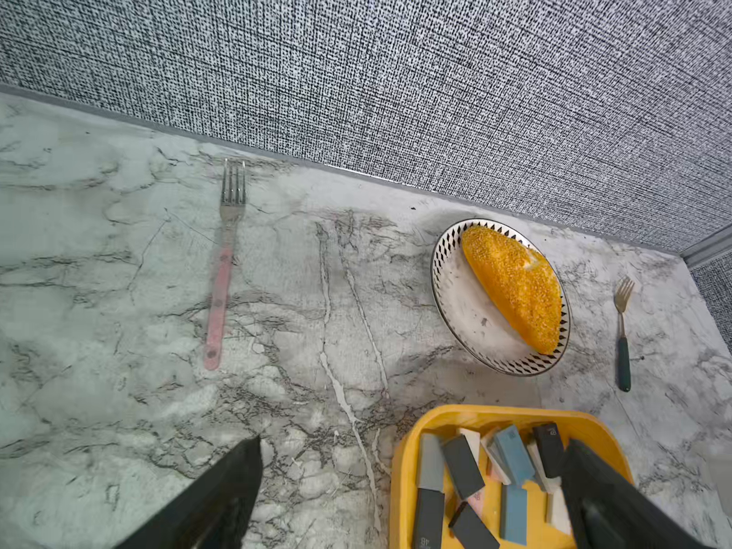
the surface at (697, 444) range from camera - 375 mm
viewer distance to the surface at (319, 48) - 344 mm
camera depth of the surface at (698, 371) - 438 mm
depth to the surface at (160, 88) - 378 mm
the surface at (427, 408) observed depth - 312 mm
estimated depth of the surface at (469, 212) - 454 mm
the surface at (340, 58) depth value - 351 mm
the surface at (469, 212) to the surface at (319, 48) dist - 273 mm
